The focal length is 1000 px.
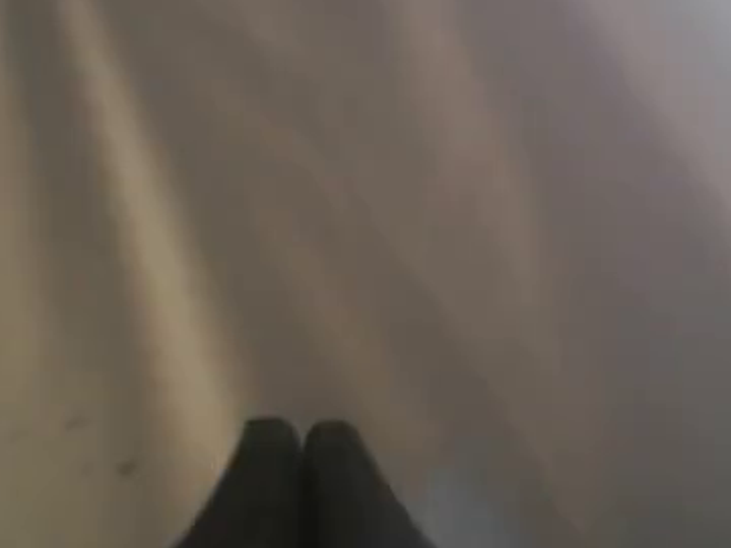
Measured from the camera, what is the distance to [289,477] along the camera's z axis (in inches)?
3.95

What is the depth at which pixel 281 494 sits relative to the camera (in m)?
0.097

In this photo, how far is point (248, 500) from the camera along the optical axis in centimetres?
9.5

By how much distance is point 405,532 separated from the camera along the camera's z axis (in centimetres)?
9.2

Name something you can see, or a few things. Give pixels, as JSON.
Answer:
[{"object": "folded pale curtain", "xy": [254, 92]}]

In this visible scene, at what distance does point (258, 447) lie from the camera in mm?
107
